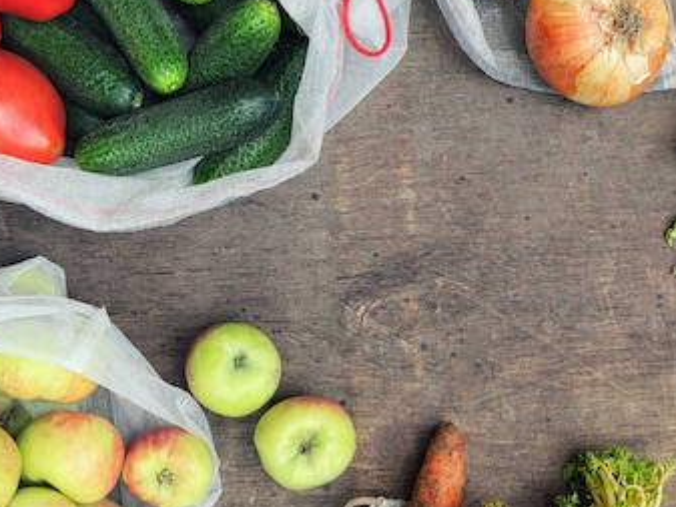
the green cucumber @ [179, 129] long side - 0.115 meters
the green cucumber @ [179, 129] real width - 0.035 meters
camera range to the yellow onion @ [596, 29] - 0.877 meters
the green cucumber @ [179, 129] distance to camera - 0.830 meters
